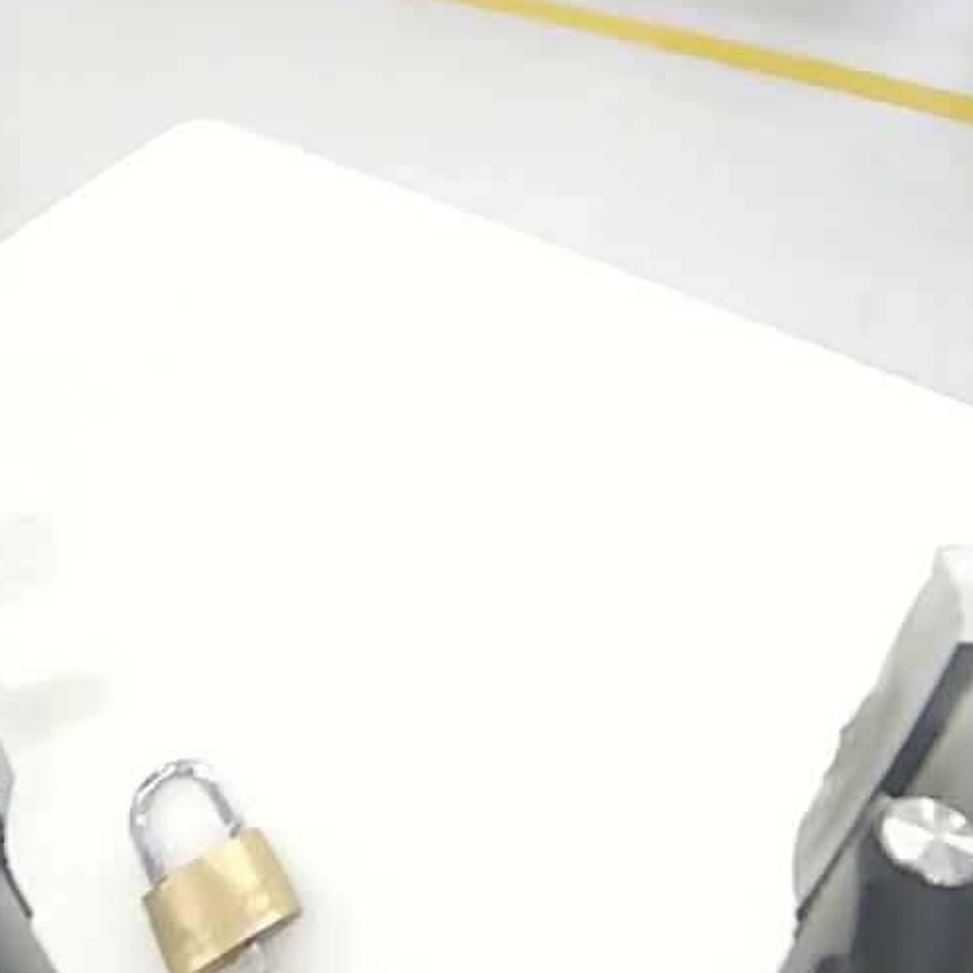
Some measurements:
Side to side, the width of the padlock at (231, 899) is about 41mm.
Seen from the camera, the padlock at (231, 899) lies at a depth of 306mm.
